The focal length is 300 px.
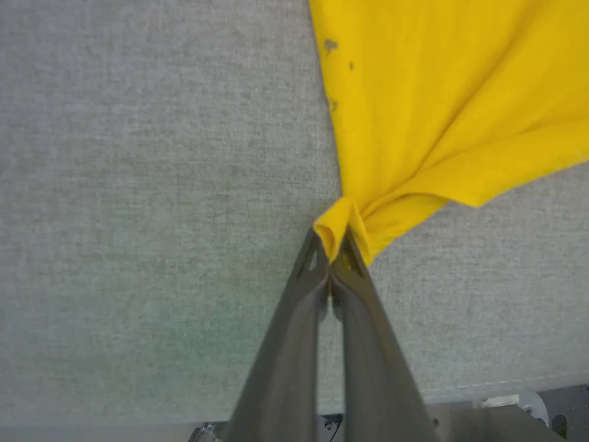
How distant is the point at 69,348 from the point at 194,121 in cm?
9.1

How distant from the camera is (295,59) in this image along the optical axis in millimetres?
100

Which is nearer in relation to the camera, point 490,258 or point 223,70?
point 223,70

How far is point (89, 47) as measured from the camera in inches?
3.68

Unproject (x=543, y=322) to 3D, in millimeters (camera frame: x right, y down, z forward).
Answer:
(110, 45, 123)

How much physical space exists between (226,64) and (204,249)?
6.3 cm

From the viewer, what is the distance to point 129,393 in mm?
113

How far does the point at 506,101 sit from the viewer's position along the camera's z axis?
0.103 meters

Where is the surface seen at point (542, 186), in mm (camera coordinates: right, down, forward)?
(103, -14, 114)

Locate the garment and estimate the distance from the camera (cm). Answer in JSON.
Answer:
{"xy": [478, 91], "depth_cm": 10.3}

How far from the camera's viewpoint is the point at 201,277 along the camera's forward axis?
4.30 inches

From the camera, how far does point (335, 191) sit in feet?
0.354

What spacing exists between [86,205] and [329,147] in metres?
0.084

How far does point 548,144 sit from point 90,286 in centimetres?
17.4

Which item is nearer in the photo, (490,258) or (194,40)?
(194,40)

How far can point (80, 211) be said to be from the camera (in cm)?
10.4

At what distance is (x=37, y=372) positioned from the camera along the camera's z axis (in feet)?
0.361
